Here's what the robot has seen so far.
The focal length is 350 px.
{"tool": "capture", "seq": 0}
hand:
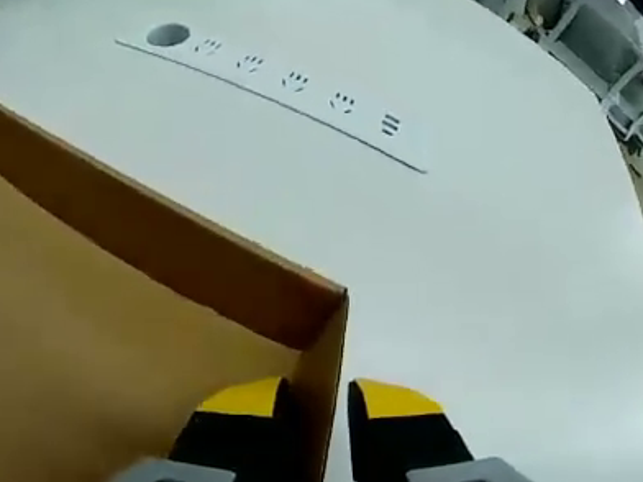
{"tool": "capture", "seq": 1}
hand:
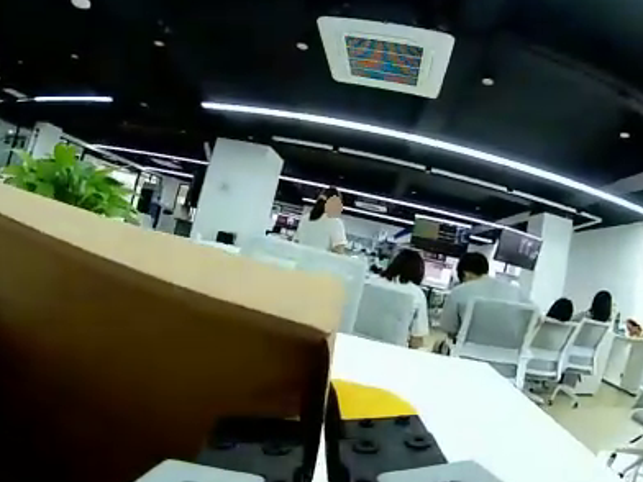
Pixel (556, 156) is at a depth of three hundred forty-one centimetres.
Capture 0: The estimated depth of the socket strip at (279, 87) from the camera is twenty-six centimetres.
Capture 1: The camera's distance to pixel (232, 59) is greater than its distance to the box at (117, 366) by two hundred ninety-four centimetres.
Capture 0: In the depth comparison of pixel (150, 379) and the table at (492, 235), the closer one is pixel (150, 379).
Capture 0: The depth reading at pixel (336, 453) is fifteen centimetres.
